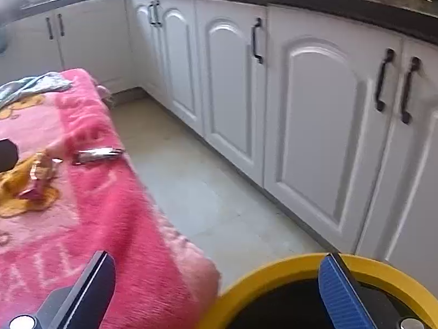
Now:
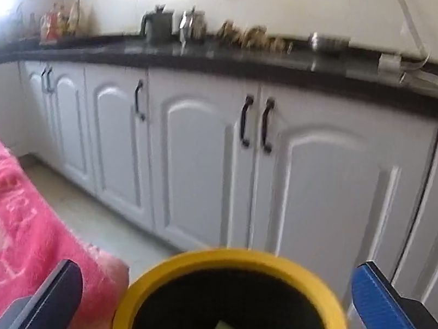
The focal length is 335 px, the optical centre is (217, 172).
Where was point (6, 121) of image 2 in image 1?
[111, 53]
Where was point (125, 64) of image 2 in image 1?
[240, 0]
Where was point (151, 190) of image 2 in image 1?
[263, 141]
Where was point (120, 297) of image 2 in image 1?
[202, 316]
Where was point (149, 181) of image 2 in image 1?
[262, 131]
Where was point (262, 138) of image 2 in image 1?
[402, 103]
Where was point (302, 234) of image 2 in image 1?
[427, 225]
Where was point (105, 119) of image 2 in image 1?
[217, 57]
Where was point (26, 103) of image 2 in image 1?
[133, 36]
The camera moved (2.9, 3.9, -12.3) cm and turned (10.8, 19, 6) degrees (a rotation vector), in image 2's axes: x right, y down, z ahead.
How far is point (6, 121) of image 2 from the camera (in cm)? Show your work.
Same point in image 1: (111, 53)
Lens distortion: too large to triangulate
Depth by eye ≈ 169.6 cm
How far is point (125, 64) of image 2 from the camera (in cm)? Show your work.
Same point in image 1: (240, 0)
Lens distortion: too large to triangulate
Depth by eye ≈ 100.9 cm
